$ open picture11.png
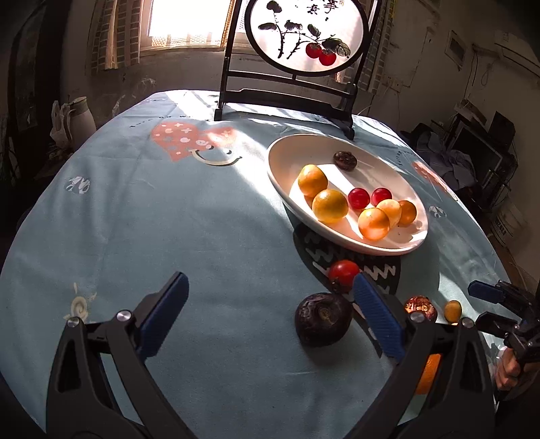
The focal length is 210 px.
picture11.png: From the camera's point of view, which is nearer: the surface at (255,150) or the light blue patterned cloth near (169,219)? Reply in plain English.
Out of the surface at (255,150) and the light blue patterned cloth near (169,219), closest to the camera is the light blue patterned cloth near (169,219).
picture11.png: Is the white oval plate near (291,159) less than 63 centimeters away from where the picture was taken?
yes
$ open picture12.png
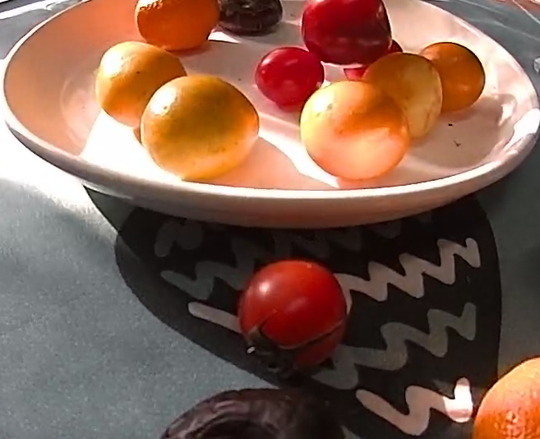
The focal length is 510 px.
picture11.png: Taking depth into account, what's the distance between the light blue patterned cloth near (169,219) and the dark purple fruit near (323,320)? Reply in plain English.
The real-world distance between the light blue patterned cloth near (169,219) and the dark purple fruit near (323,320) is approximately 17.2 centimeters.
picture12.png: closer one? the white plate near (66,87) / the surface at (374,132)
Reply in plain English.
Checking the white plate near (66,87) against the surface at (374,132), the one with less depth is the surface at (374,132).
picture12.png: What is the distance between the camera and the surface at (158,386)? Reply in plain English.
The distance between the lens and the surface at (158,386) is 13.1 centimeters.
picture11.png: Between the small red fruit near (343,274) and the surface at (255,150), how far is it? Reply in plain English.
The surface at (255,150) and the small red fruit near (343,274) sit about 24.5 centimeters from each other.
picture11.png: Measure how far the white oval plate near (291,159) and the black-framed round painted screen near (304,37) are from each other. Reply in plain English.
A string stretched from the white oval plate near (291,159) to the black-framed round painted screen near (304,37) would measure 35.0 centimeters.
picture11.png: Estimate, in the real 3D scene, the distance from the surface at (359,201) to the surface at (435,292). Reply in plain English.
Between the surface at (359,201) and the surface at (435,292), the distance is 16.7 centimeters.
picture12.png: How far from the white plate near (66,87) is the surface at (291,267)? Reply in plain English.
The real-world distance between the surface at (291,267) and the white plate near (66,87) is approximately 16.7 centimeters.
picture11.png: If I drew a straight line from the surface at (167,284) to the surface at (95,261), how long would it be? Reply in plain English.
distance from the surface at (167,284) to the surface at (95,261) is roughly 12.6 centimeters
